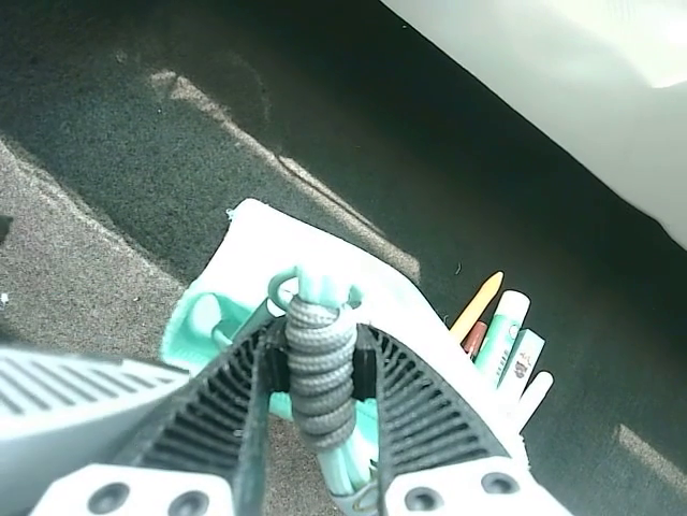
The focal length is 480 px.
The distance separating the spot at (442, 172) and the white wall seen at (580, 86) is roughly 12 cm.
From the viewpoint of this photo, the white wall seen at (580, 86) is 37 cm away.
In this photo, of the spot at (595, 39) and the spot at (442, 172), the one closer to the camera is the spot at (595, 39).
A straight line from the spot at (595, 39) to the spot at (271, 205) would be 25 cm long.
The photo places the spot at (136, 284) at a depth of 31 cm.
